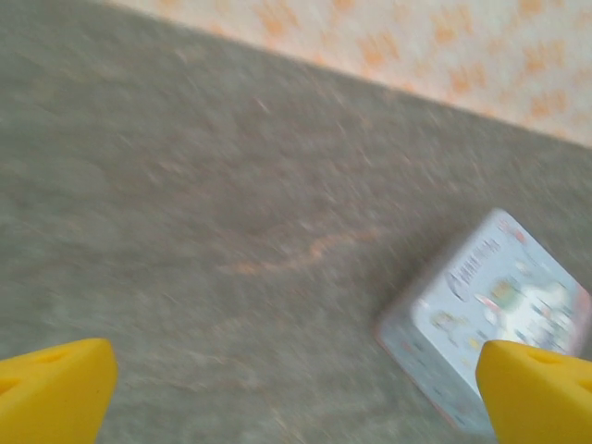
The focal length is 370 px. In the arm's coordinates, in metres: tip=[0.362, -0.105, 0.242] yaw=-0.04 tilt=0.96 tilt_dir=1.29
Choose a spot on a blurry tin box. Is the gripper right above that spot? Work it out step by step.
Blurry tin box: pixel (499, 314)
Going straight down, the gripper lands at: (206, 389)
Offset right in the picture ≈ 0.233 m
Offset up in the picture ≈ 0.057 m
Picture right, in the arm's axes = (cos(yaw), sin(yaw)) = (cos(-0.04), sin(-0.04)) = (0.999, -0.040)
Picture up, in the arm's axes = (-sin(yaw), cos(yaw)) = (0.040, 0.999)
Move = offset right × picture right + offset up × picture up = 0.233 × (0.999, -0.040) + 0.057 × (0.040, 0.999) = (0.235, 0.048) m
Target = tip + move = (0.362, -0.105) + (0.235, 0.048) = (0.597, -0.057) m
Distance to move = √(0.235² + 0.048²) = 0.240 m
Lined up (within 0.02 m)? 0.240 ≥ 0.02, so no
